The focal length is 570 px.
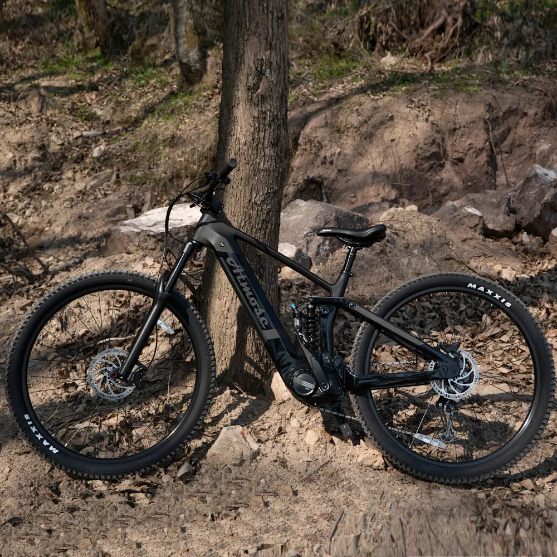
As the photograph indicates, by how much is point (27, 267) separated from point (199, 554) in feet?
11.9

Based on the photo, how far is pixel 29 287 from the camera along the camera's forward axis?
4.97m

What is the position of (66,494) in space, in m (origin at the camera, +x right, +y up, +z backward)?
(-1.13, -1.15, -3.04)

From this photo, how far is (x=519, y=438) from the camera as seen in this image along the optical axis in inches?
123

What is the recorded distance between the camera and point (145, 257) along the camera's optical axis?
5.00 m

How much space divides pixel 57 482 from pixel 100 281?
1127 millimetres

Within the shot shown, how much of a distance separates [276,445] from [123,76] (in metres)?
7.59

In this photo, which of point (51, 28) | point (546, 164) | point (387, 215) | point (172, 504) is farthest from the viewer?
point (51, 28)

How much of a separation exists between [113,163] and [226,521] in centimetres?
560

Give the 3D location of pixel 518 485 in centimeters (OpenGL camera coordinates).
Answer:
(130, -112, -308)

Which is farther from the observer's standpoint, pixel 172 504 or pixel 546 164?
pixel 546 164

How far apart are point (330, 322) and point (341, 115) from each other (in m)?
4.69

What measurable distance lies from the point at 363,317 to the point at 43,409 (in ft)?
6.93

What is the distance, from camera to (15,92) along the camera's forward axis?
341 inches

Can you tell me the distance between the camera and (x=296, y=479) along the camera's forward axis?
10.4 ft

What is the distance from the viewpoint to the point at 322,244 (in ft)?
16.8

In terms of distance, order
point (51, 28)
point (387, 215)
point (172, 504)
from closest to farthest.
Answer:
point (172, 504), point (387, 215), point (51, 28)

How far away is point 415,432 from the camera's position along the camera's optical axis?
348 cm

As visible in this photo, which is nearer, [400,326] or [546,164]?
[400,326]

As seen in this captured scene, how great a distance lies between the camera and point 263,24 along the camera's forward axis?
3314mm

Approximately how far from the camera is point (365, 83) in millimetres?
7707

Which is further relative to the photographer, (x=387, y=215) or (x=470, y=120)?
(x=470, y=120)

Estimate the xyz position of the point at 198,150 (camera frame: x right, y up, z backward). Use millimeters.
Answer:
(-1013, 1609, -7180)
